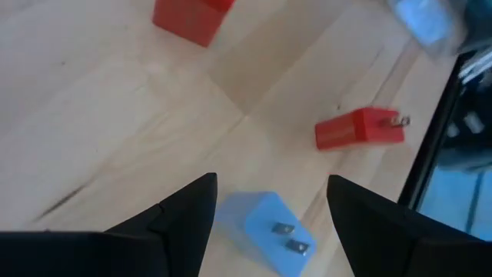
Give the vertical distance between the gripper's pointing direction and the red plug block seen at (x=371, y=125) in the hand-mounted camera view. Use a full sentence.

Looking through the wrist camera, the vertical separation between the gripper's forward line and the red plug block seen at (x=371, y=125) is 0.2 centimeters up.

Tell me how the hand must move, in its own frame, to be at the blue plug block seen at (x=251, y=211). Use a full sentence.

The fingertips will meet the blue plug block seen at (x=251, y=211) after a gripper-frame move of 0.8 centimeters to the left, 2.5 centimeters down and 1.5 centimeters forward.

What lateral offset do the fingertips have to make up to be aligned with the red plug block seen at (x=371, y=125)? Use a full sentence.

The side-to-side move that centers the gripper on the red plug block seen at (x=371, y=125) is 8.3 centimeters to the right.

What is the depth value of the red plug block seen at (x=371, y=125)? Use a full sentence.

From the viewpoint of this photo, the red plug block seen at (x=371, y=125) is 18.8 centimeters away.

